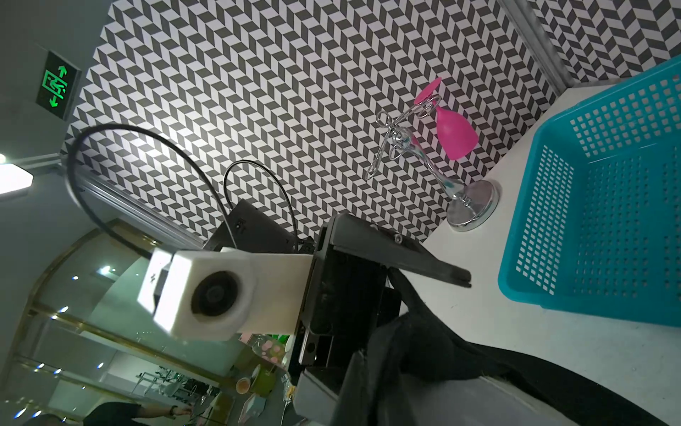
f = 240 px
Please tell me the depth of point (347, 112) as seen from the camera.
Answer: 602 millimeters
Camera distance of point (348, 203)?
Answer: 711 millimeters
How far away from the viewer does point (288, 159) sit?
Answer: 644 millimeters
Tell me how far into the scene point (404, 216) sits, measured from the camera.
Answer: 741 millimeters
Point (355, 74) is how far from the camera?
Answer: 569 millimeters
